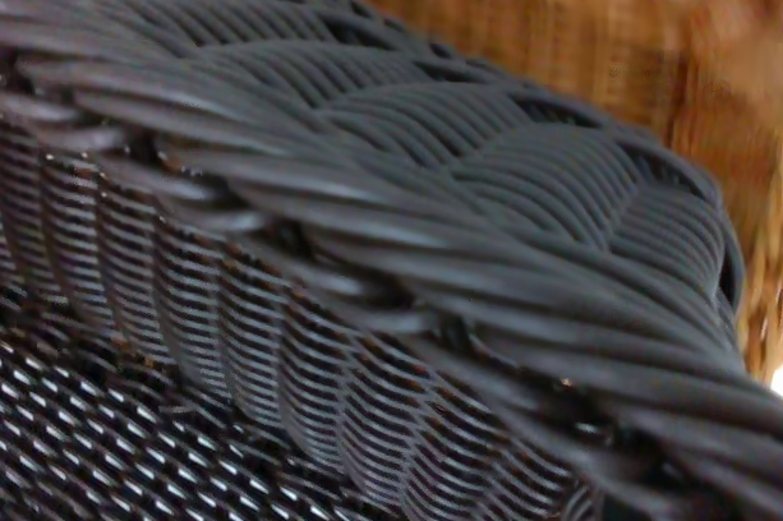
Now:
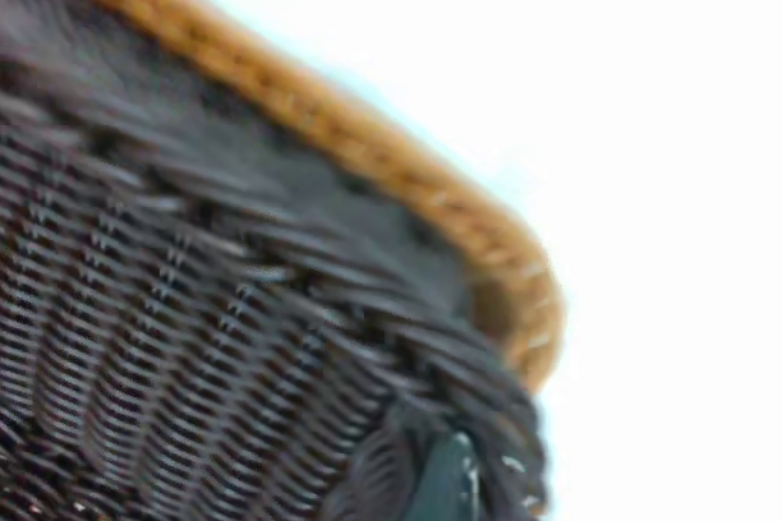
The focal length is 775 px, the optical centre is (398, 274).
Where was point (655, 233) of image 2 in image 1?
out of view
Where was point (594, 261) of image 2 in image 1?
out of view
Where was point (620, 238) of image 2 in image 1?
out of view
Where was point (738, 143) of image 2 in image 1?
out of view
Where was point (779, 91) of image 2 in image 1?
out of view
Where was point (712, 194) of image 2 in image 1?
out of view
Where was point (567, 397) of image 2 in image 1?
out of view
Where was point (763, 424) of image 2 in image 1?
out of view
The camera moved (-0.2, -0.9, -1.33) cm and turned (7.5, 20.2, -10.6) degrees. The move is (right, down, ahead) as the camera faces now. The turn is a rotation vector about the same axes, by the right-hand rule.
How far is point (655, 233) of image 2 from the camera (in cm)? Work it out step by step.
Same point in image 1: out of view, so can't triangulate
Estimated depth ≈ 31.6 cm
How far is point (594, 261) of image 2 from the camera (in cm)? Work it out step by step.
Same point in image 1: out of view, so can't triangulate
Estimated depth ≈ 31.9 cm
